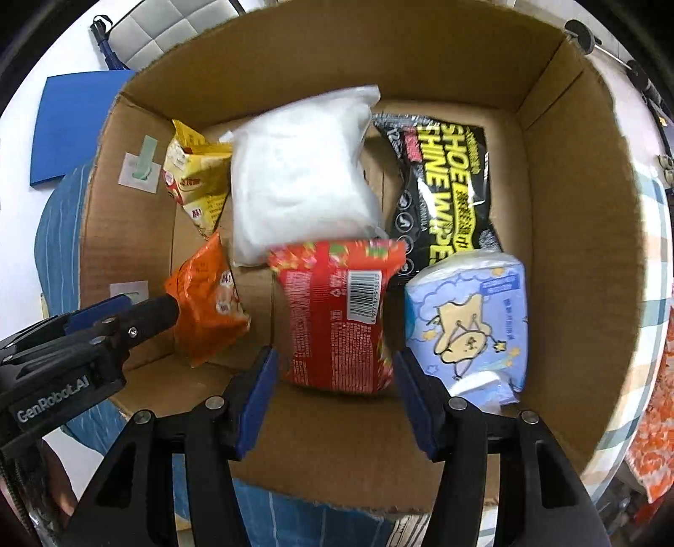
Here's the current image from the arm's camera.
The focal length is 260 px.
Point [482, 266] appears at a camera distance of 5 inches.
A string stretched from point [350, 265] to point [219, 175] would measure 5 inches.
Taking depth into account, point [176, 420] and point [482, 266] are 6 inches apart.
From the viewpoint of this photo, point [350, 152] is 6 inches away.
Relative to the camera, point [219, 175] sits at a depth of 7 inches.
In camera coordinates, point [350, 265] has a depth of 7 inches.
